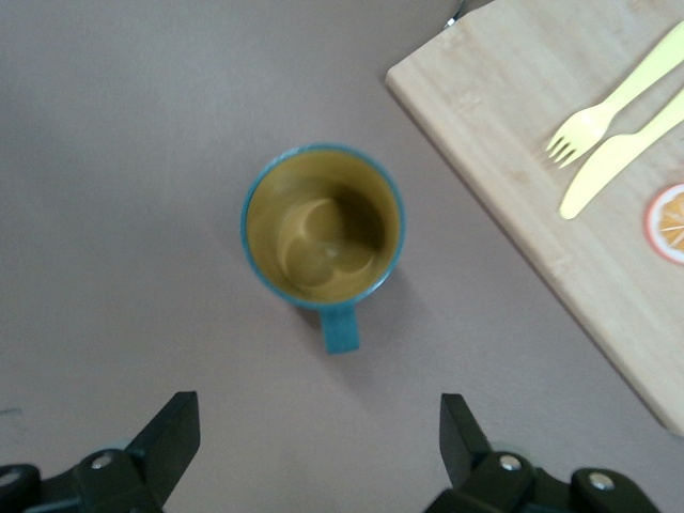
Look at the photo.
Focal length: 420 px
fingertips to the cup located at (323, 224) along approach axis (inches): 5.7
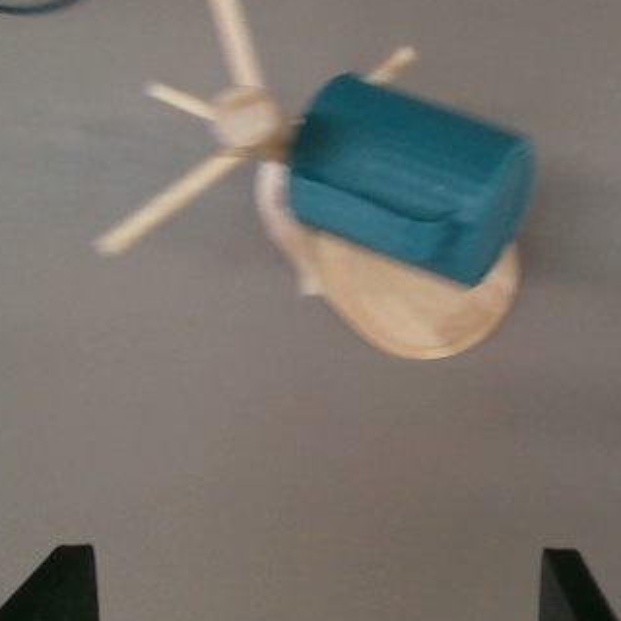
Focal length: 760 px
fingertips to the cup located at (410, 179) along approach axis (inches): 6.7
